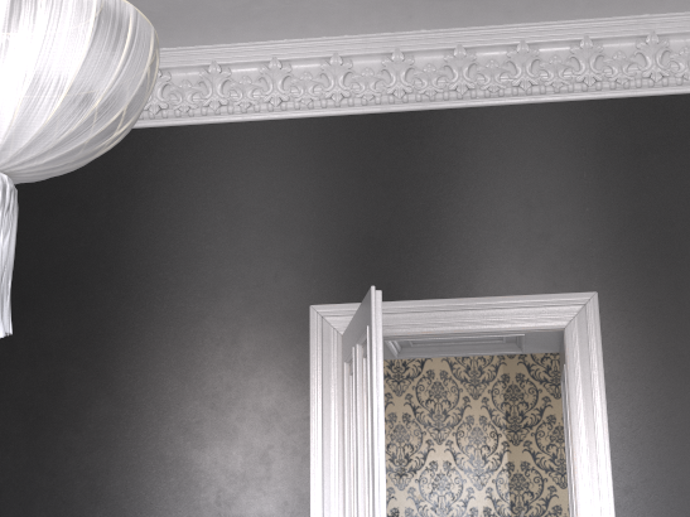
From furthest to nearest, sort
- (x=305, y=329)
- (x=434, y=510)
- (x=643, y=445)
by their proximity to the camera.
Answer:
(x=434, y=510), (x=305, y=329), (x=643, y=445)

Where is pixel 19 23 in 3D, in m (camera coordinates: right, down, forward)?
(-0.68, -0.49, 2.35)

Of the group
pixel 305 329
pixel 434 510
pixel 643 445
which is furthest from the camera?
pixel 434 510

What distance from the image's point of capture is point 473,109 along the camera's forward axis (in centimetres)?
564

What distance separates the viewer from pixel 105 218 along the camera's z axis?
579cm

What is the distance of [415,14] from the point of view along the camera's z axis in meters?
5.47

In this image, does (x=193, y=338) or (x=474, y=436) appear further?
(x=474, y=436)

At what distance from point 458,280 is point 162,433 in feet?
5.27

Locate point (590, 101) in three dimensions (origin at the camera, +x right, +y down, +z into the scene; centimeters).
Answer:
(124, -79, 555)

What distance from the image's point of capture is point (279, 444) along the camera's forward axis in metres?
5.38

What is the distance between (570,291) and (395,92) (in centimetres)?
134

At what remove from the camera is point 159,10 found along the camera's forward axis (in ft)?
17.8

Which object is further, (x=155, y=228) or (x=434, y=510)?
(x=434, y=510)

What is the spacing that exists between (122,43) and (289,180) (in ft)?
10.4

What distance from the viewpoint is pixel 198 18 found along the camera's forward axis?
18.1ft

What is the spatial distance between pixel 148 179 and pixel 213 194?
0.36 meters

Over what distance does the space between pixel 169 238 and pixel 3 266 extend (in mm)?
3167

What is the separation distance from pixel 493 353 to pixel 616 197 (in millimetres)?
1105

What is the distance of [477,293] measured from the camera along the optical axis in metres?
5.40

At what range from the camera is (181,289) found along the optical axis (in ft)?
18.5

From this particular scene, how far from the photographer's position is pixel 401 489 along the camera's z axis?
13.3 metres

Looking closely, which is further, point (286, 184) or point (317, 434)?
point (286, 184)

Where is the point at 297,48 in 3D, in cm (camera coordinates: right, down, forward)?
(-25, -109, 576)
